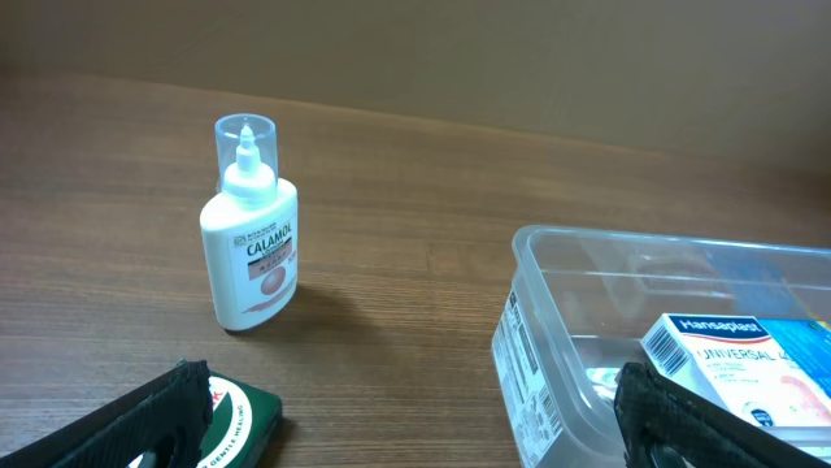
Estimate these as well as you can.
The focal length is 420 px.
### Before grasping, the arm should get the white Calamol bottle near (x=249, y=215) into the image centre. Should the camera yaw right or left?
left

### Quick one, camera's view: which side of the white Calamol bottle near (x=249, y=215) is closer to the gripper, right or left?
right

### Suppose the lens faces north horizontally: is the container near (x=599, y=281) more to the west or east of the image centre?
east

